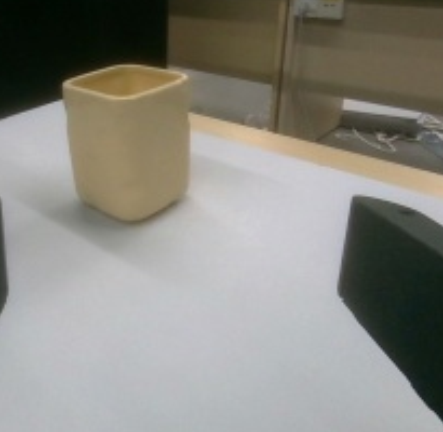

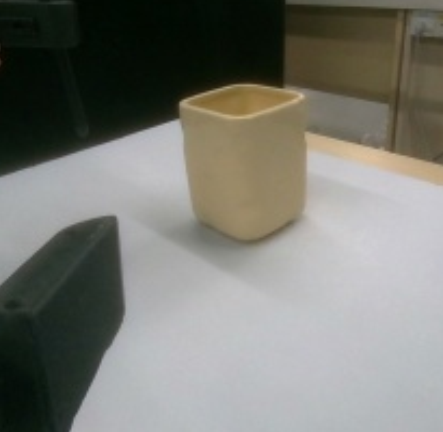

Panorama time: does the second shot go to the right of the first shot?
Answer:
no
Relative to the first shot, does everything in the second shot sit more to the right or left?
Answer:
right
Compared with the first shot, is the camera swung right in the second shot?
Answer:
no
